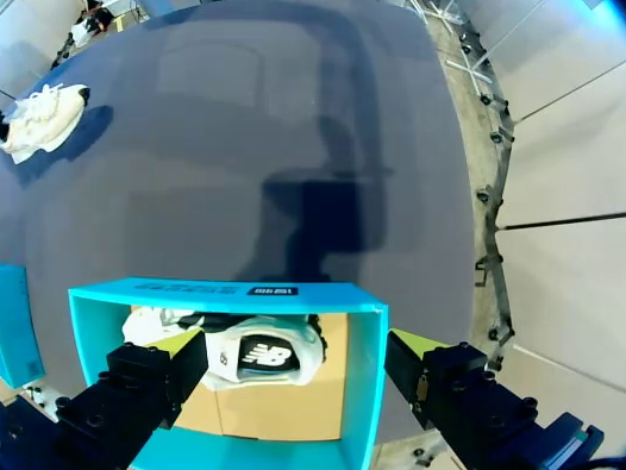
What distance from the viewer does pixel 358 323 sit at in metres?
0.305

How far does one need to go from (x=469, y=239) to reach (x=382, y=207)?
179 mm

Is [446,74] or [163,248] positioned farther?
[446,74]

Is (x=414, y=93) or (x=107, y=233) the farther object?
(x=414, y=93)

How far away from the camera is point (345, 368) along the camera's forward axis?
351 mm

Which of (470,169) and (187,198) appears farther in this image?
(470,169)

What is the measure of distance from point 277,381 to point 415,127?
1.442 ft

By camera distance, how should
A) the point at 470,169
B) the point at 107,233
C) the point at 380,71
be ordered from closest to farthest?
the point at 107,233
the point at 380,71
the point at 470,169

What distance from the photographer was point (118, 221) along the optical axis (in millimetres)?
337

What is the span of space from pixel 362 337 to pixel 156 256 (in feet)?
1.064

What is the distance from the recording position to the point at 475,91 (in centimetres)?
128.5

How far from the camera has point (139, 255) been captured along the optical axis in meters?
0.338

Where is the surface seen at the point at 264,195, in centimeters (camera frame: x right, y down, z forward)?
(-7.0, -5.7, 36.0)

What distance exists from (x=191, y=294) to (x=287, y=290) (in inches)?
4.35

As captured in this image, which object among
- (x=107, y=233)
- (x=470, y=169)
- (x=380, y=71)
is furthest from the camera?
(x=470, y=169)

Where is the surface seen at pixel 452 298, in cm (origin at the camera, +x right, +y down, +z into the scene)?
(24.2, 10.7, 37.6)

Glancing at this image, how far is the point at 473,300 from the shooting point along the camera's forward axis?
38.0 centimetres

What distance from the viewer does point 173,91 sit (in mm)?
357

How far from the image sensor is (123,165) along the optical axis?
34.3cm

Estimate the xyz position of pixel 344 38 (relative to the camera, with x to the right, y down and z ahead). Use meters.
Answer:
(0.070, -0.394, 0.390)

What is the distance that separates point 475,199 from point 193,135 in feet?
4.655

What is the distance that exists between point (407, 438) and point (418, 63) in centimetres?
75.6

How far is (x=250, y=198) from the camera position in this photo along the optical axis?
1.174 feet
